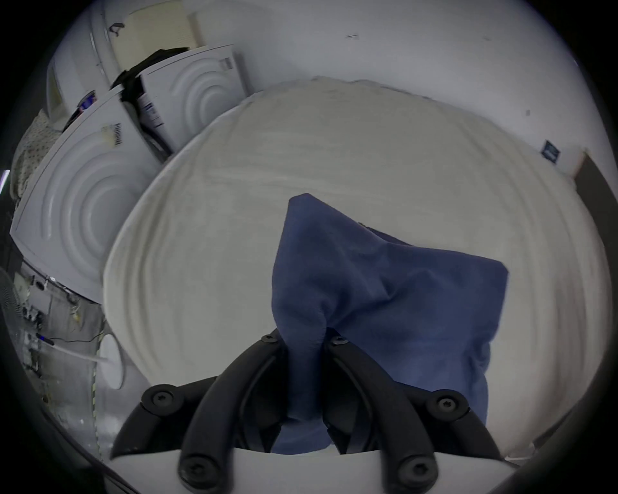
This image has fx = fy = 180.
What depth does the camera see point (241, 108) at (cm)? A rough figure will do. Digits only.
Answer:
51
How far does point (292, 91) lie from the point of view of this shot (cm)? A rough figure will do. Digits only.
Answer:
55
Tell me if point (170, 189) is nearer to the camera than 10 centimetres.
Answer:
No
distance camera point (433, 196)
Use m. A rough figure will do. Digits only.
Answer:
0.22
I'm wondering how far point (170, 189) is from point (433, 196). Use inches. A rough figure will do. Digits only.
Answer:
20
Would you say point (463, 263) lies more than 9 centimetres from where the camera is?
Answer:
Yes
